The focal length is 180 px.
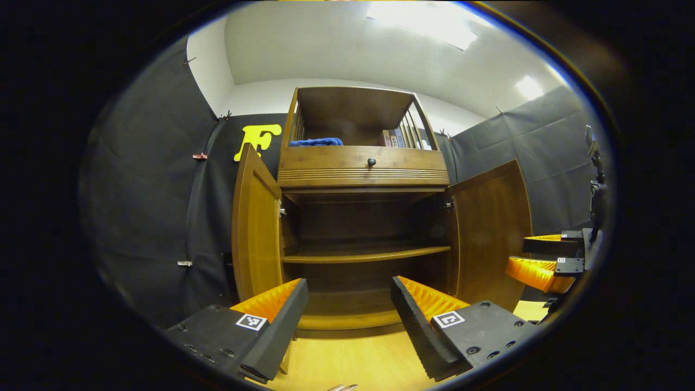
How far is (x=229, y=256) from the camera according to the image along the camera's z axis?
0.76 meters

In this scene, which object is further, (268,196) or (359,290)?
(359,290)

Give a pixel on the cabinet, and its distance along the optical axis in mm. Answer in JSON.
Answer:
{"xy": [364, 216], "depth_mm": 837}

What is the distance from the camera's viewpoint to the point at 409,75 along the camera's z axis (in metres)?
1.65

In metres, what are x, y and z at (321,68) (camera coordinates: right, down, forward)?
(-0.332, -1.921, 1.662)

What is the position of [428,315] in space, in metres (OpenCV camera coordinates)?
(0.047, 0.077, 0.070)

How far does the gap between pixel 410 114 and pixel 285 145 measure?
0.69 m

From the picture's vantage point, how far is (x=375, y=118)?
0.91 meters

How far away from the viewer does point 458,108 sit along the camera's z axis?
6.714ft

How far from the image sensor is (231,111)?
1006mm

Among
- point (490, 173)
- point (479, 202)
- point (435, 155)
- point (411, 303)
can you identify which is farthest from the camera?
point (435, 155)

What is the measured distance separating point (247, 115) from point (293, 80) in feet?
4.34

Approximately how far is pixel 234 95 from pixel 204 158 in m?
1.47

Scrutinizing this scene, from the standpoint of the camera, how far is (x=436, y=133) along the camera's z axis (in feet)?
4.55

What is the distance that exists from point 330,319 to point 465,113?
327.2cm

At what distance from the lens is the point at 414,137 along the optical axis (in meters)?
0.81

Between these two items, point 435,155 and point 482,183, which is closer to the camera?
point 482,183

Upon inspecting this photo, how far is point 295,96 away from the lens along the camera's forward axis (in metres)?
0.65
